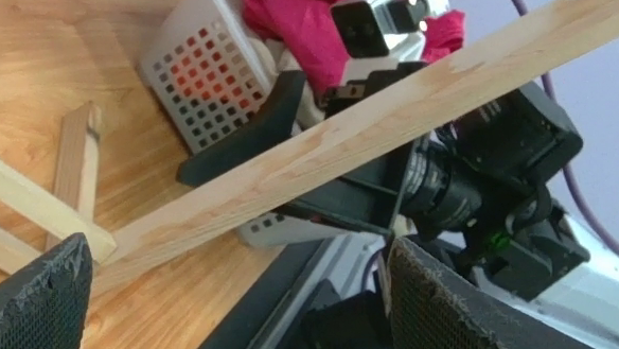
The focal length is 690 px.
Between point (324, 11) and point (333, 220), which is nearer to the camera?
point (333, 220)

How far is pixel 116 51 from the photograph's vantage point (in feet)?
1.803

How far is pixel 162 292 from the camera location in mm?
453

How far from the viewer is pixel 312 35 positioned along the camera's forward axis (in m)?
0.521

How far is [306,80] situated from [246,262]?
0.546 feet

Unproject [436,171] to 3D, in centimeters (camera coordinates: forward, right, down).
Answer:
(45.4, 8.0, -0.2)

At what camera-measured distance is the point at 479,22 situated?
0.820m

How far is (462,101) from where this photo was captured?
0.285 m

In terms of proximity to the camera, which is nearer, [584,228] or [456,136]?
[456,136]

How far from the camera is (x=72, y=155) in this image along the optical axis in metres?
0.408

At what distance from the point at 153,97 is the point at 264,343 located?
0.222 meters

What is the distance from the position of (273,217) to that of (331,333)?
108 millimetres

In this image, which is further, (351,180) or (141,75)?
(141,75)

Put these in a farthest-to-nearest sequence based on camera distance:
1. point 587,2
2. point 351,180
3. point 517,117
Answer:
point 517,117 → point 351,180 → point 587,2

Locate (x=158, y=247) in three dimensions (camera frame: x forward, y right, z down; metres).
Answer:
(0.322, -0.072, 0.035)

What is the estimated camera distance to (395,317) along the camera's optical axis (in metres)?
0.143

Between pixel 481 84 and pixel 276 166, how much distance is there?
93mm

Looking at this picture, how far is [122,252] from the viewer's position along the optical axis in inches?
13.06

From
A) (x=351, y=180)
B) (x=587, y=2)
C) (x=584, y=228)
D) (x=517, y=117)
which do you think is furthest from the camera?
(x=584, y=228)

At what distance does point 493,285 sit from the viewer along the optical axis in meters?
0.521

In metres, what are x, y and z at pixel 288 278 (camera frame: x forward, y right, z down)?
(0.649, -0.021, 0.097)

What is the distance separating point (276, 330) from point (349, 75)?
218 mm

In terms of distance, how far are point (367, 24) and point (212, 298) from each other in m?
0.225
